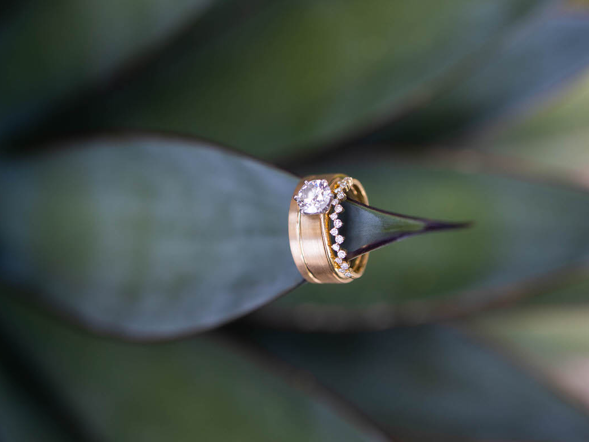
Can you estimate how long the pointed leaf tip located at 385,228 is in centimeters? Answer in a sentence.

It's about 2.2 cm long.

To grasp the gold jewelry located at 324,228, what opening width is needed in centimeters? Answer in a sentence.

It's about 2.0 cm across.

